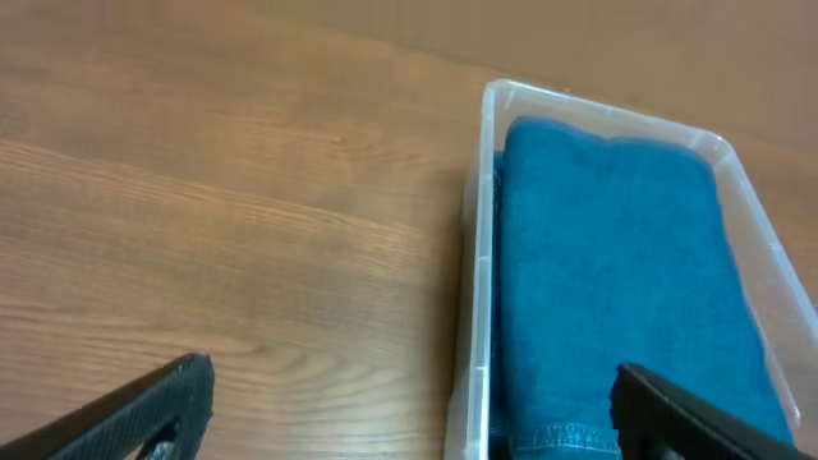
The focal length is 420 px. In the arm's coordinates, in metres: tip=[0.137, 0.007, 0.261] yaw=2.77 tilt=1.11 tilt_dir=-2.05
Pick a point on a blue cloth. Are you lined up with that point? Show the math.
Blue cloth: pixel (620, 283)
Spot straight below the gripper: below the picture
Offset right in the picture ≈ 0.188 m
Offset up in the picture ≈ 0.123 m
Picture right, in the arm's axes = (cos(yaw), sin(yaw)) = (cos(2.77), sin(2.77)) = (-0.932, 0.363)
Picture up, in the arm's axes = (-sin(yaw), cos(yaw)) = (-0.363, -0.932)
Move = offset right × picture right + offset up × picture up = 0.188 × (-0.932, 0.363) + 0.123 × (-0.363, -0.932) = (-0.220, -0.046) m
Target = tip + move = (0.137, 0.007) + (-0.220, -0.046) = (-0.083, -0.039) m
Distance to move = √((-0.220)² + (-0.046)²) = 0.225 m
Lined up (within 0.02 m)? 0.225 ≥ 0.02, so no
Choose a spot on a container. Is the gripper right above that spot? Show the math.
Container: pixel (515, 100)
Spot straight below the gripper: below the picture
Offset right in the picture ≈ 0.146 m
Offset up in the picture ≈ 0.347 m
Picture right, in the arm's axes = (cos(yaw), sin(yaw)) = (cos(2.77), sin(2.77)) = (-0.932, 0.363)
Picture up, in the arm's axes = (-sin(yaw), cos(yaw)) = (-0.363, -0.932)
Move = offset right × picture right + offset up × picture up = 0.146 × (-0.932, 0.363) + 0.347 × (-0.363, -0.932) = (-0.262, -0.270) m
Target = tip + move = (0.137, 0.007) + (-0.262, -0.270) = (-0.125, -0.263) m
Distance to move = √((-0.262)² + (-0.270)²) = 0.376 m
Lined up (within 0.02 m)? 0.376 ≥ 0.02, so no
